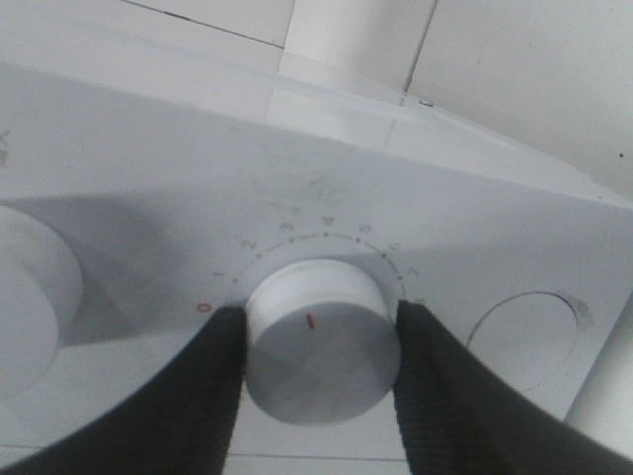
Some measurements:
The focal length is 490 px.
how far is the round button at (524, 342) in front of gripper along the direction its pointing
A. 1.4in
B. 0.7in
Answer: B
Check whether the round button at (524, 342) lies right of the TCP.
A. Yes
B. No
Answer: A
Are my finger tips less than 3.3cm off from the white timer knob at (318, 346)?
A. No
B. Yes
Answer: B
